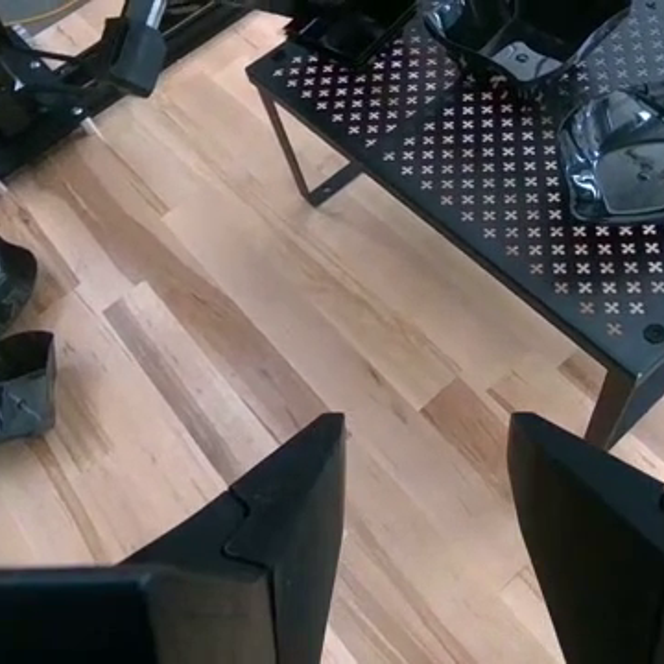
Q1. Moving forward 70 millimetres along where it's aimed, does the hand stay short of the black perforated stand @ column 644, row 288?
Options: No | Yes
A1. Yes

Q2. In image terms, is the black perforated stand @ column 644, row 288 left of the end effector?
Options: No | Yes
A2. No

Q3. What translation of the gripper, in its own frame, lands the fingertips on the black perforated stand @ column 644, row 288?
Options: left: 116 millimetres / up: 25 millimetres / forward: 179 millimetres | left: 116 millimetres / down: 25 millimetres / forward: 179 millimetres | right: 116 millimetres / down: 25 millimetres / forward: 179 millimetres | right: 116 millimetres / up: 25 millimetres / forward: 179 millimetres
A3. right: 116 millimetres / down: 25 millimetres / forward: 179 millimetres

